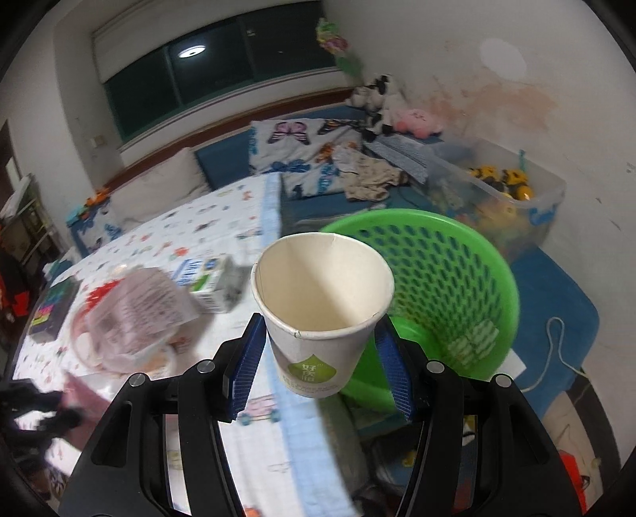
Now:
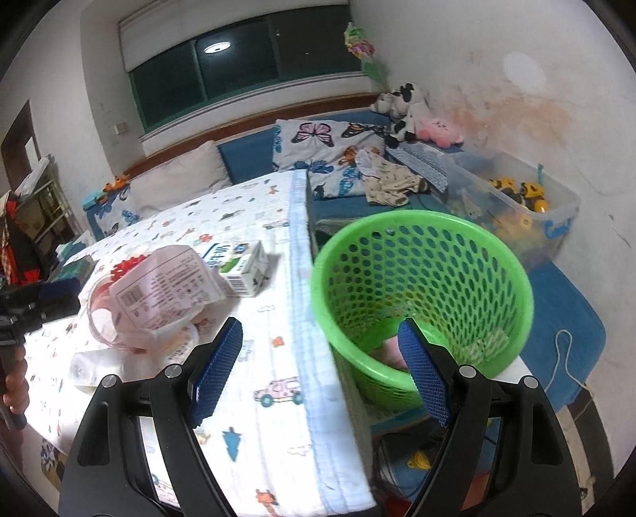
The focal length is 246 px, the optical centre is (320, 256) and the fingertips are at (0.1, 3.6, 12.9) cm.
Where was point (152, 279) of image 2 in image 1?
[125, 305]
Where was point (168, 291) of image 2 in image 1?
[141, 315]
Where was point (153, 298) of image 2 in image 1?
[128, 324]
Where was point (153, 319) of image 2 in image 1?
[130, 344]
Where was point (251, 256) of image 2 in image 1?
[222, 272]
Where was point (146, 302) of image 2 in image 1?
[121, 328]
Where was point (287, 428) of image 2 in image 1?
[266, 446]
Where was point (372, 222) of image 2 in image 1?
[347, 224]
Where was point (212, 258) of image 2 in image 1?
[184, 276]
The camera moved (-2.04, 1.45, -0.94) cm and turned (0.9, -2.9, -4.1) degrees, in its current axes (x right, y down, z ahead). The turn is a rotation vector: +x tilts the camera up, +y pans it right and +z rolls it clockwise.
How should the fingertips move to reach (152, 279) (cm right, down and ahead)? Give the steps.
In image 1: (125, 305)
Lens distortion: too large to triangulate
Estimated depth ~ 20.0 cm
Right of the camera ~ -16.5 cm
Down from the camera ~ 2.3 cm
Offset = (right, down, depth) - fingertips = (-16.5, 2.3, 20.0) - (0.1, 3.6, 12.9) = (-16.6, -1.3, 7.1) cm
Would the fingertips close on that exact spot? no
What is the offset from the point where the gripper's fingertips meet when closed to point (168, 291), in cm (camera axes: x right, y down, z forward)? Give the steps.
In image 1: (141, 315)
Lens distortion: too large to triangulate
Estimated depth ~ 21.0 cm
Right of the camera ~ -15.2 cm
Down from the camera ~ 3.5 cm
Offset = (right, down, depth) - fingertips = (-15.2, 3.5, 21.0) - (0.1, 3.6, 12.9) = (-15.3, -0.1, 8.1) cm
Would the fingertips close on that exact spot? no
